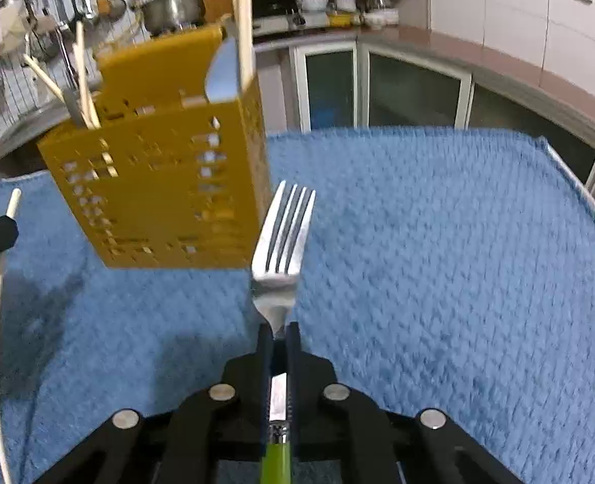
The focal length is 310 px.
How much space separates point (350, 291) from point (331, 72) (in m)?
1.197

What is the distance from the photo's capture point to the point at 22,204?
342 millimetres

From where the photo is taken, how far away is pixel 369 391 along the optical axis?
16.4 cm

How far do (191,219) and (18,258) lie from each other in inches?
10.44

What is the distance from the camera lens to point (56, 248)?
0.871 ft

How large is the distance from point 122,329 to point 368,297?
0.179 metres

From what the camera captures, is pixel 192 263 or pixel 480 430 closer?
pixel 480 430

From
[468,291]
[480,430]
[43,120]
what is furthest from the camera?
[43,120]

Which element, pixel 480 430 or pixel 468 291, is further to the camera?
pixel 468 291

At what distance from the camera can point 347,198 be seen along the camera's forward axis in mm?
288

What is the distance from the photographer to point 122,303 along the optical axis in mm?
215

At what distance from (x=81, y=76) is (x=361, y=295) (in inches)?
11.12

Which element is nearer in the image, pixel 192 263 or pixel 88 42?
pixel 192 263

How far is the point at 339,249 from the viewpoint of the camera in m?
0.244

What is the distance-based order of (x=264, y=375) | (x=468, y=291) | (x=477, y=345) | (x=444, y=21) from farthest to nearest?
(x=444, y=21) > (x=468, y=291) > (x=477, y=345) > (x=264, y=375)

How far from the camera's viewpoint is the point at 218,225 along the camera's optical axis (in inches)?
8.12

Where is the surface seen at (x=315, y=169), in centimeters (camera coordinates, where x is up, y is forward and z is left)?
(7.7, 32.7, -1.9)

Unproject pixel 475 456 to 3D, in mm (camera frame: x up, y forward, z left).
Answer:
(-49, 51, -42)

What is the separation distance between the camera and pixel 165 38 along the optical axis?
0.606 feet

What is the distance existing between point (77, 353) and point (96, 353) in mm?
19

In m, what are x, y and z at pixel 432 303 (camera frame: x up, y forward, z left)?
(-0.042, 0.204, -0.096)

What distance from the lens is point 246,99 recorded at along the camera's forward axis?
6.49 inches

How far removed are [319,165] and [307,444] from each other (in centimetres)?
29.9
